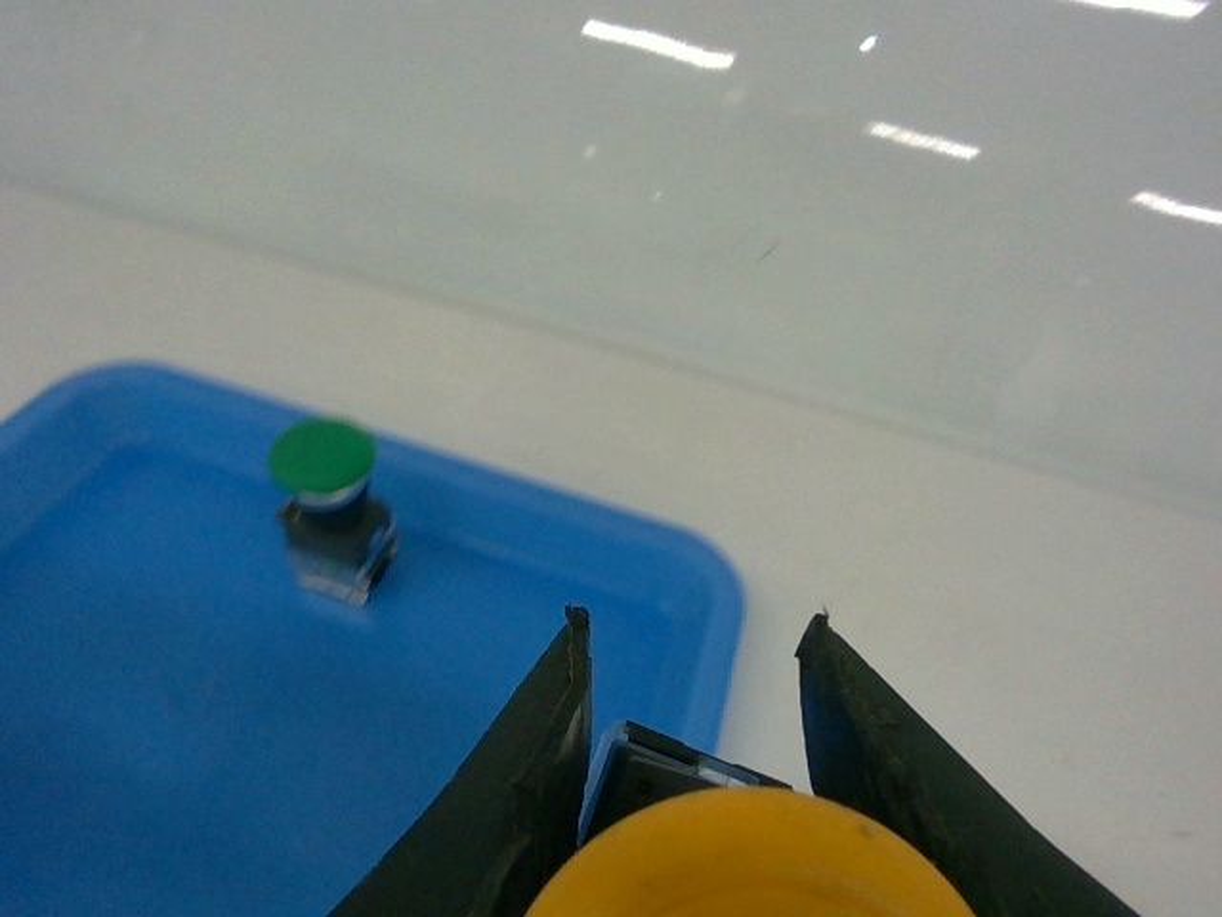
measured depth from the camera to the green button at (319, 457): 27.9 cm
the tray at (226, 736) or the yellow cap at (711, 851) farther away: the tray
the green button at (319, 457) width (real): 3.7 cm
